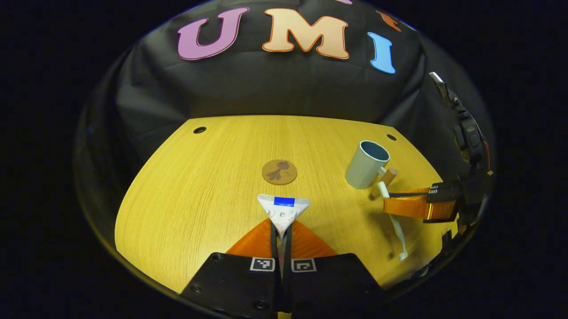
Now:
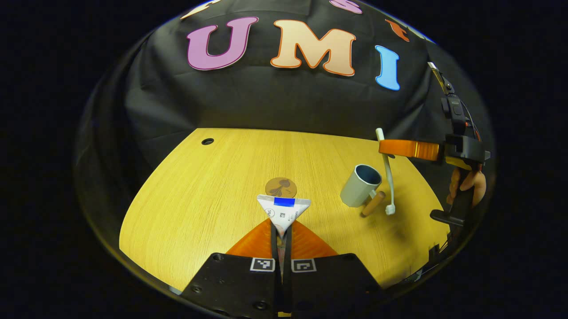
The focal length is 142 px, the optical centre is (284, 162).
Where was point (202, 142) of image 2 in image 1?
[194, 131]
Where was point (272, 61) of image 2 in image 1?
[264, 46]
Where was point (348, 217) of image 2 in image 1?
[356, 200]
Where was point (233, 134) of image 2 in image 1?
[226, 122]
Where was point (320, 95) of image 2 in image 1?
[314, 78]
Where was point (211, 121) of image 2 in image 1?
[203, 110]
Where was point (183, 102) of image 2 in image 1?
[174, 93]
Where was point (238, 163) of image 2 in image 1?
[231, 148]
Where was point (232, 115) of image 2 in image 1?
[224, 103]
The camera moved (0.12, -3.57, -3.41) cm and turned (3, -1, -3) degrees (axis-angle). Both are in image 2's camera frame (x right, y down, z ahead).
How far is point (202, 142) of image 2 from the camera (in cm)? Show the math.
In image 1: (194, 131)
Lens distortion: too large to triangulate
Estimated depth ≈ 52.4 cm
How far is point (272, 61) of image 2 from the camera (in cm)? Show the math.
In image 1: (264, 46)
Lens distortion: too large to triangulate
Estimated depth ≈ 39.3 cm
